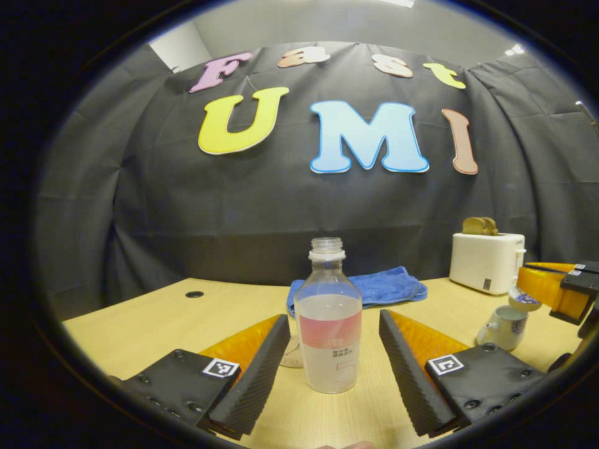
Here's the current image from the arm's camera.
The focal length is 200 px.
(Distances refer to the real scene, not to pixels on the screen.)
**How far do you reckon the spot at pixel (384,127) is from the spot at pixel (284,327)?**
Around 66.0 cm

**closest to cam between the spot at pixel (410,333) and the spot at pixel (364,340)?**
The spot at pixel (410,333)

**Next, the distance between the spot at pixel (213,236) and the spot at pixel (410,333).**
Around 63.5 cm

